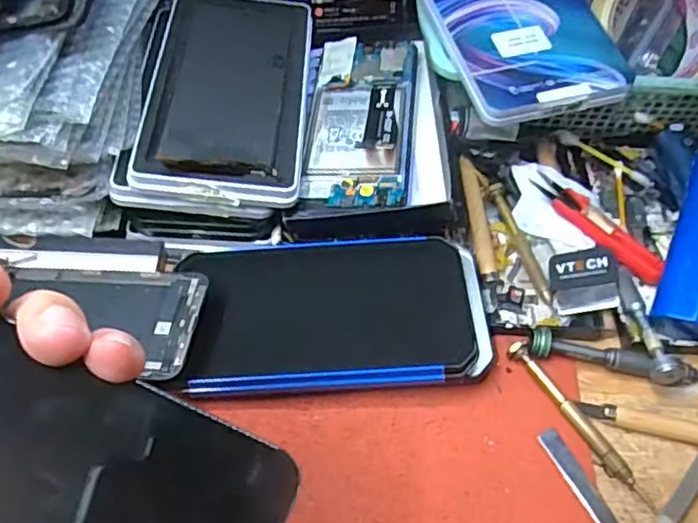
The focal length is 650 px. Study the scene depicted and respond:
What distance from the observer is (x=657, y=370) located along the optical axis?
355 mm

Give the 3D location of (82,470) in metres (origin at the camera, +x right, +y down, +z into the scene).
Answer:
(-0.070, 0.055, 0.169)

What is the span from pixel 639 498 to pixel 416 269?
0.565ft

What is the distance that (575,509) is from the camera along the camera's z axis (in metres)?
0.331

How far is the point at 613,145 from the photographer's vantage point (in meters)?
0.476

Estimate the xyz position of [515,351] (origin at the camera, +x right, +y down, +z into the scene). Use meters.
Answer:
(0.096, 0.052, 0.373)

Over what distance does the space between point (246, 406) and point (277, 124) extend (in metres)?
0.176

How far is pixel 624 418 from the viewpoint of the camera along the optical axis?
0.353 meters

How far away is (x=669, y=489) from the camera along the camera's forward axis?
339mm

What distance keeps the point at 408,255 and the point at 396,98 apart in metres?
0.109

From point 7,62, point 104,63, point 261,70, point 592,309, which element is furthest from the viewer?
point 261,70

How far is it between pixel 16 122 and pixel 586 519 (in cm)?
34.9

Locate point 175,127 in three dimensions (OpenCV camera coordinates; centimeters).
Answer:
(-10.6, -8.2, 39.6)

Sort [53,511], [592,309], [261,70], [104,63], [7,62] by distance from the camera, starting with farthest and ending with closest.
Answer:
[261,70]
[592,309]
[104,63]
[7,62]
[53,511]

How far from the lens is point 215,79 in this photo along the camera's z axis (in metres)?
0.423

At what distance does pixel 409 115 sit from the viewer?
420 millimetres

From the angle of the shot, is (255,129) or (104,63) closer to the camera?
(104,63)

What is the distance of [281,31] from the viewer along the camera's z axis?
0.453 metres

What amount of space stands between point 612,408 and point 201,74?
1.060 ft

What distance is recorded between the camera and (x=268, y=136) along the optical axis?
0.404 meters

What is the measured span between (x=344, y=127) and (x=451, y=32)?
0.304ft

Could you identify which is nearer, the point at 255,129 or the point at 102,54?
the point at 102,54

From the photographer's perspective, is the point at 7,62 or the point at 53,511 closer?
the point at 53,511
